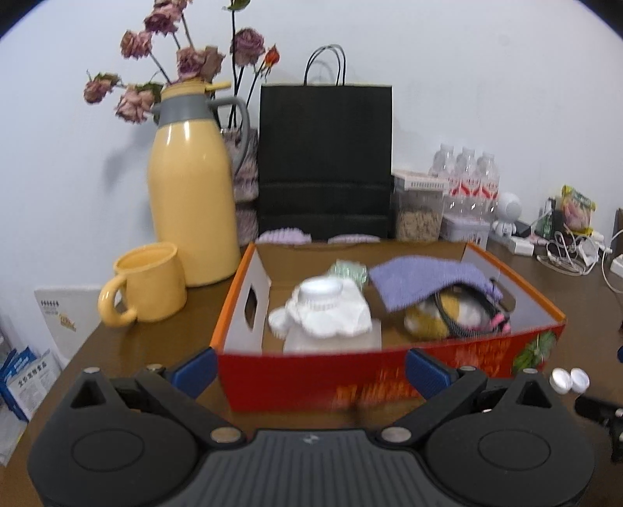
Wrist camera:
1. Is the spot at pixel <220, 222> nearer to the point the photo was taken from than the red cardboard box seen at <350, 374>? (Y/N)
N
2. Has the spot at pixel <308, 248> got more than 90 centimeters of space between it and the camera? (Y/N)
N
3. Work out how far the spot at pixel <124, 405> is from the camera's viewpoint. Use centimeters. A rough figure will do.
6 centimeters
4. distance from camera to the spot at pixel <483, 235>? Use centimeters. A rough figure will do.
56 centimeters
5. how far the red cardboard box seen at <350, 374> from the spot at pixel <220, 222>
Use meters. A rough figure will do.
0.32 meters
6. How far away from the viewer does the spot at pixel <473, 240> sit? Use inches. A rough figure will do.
22 inches
